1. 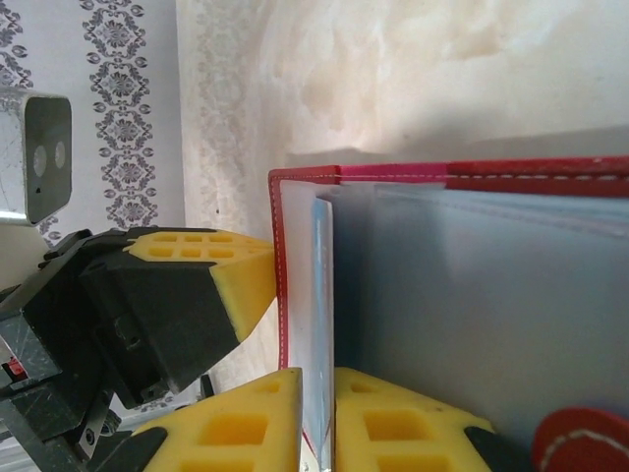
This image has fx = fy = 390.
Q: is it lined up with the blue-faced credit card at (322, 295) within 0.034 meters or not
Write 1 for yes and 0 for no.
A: 1
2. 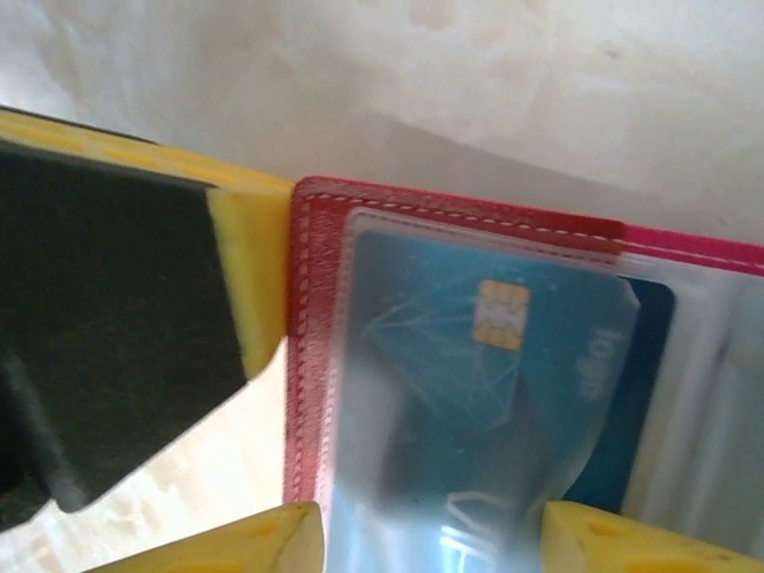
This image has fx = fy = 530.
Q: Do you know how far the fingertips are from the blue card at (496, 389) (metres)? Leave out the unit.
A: 0.027
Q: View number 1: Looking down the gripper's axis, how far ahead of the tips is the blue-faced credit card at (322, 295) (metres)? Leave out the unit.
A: 0.012
